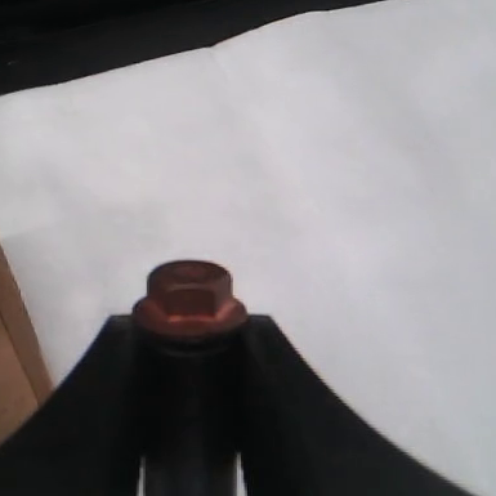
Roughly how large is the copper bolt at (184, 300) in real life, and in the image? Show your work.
True span ≈ 1.7 cm
Edge pixels: (141, 300), (237, 300)
Apparent span = 237 - 141 = 96 px
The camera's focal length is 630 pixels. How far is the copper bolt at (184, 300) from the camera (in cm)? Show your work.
Depth = focal length * true span / apparent span = 630 * 1.7 / 96 = 11.2 cm
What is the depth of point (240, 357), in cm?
10.6
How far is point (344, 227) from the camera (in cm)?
36.2
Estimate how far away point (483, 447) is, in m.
0.334
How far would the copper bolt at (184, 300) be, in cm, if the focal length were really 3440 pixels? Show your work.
Depth = focal length * true span / apparent span = 3440 * 1.7 / 96 = 60.9 cm
